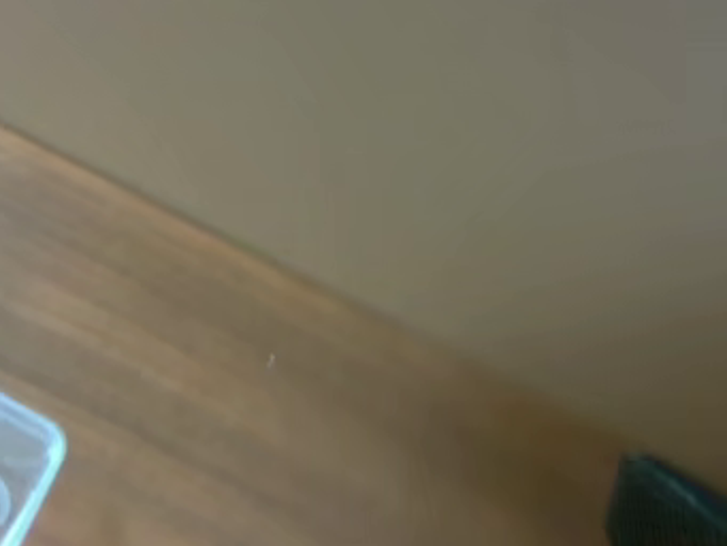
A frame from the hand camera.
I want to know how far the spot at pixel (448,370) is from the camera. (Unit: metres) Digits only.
0.758
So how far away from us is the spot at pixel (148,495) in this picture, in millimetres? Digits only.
537
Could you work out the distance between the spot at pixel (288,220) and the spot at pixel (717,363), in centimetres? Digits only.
41.8
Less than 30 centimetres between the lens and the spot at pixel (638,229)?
no
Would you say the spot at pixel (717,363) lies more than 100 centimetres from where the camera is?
no
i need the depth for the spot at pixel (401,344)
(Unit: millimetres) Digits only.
747
